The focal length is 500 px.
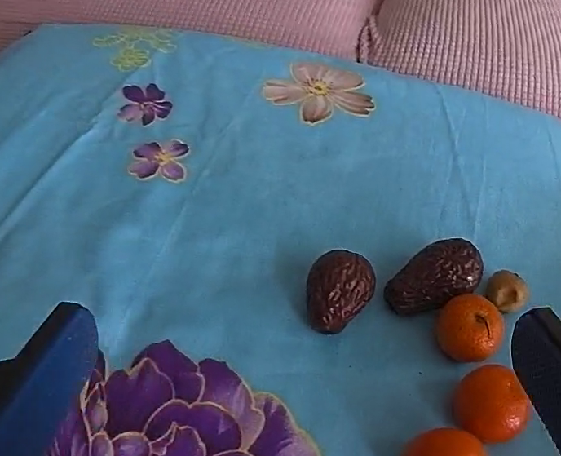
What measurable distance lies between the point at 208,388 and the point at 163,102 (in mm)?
225

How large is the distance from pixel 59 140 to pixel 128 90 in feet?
0.24

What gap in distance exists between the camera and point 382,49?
494 millimetres

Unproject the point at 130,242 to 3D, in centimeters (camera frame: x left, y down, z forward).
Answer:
(8.7, 1.0, 28.2)

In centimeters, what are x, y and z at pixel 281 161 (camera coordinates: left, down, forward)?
(-0.1, -4.5, 33.5)

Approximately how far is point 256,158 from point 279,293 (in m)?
0.10

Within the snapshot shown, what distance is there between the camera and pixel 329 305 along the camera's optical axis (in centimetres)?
24.8

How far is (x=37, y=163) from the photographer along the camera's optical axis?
31.3 centimetres

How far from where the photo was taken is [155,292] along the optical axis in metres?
0.26

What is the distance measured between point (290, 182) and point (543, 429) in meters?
0.21

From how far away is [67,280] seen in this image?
262mm

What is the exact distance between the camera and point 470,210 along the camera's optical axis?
1.034 ft

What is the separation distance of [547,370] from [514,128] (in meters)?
0.33

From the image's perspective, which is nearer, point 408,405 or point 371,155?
point 408,405

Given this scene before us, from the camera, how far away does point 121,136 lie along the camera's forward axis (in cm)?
33.9

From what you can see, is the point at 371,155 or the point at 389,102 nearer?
the point at 371,155

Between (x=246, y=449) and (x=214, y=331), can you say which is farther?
(x=214, y=331)

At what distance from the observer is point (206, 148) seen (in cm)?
33.7

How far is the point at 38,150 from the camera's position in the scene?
12.65 inches

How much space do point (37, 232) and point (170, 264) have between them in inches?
3.43

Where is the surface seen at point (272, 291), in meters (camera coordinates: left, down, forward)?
(0.004, 0.035, 0.271)

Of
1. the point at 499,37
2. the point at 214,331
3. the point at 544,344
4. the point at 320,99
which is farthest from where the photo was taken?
the point at 499,37

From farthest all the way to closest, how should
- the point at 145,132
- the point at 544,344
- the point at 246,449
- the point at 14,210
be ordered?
the point at 145,132, the point at 14,210, the point at 246,449, the point at 544,344
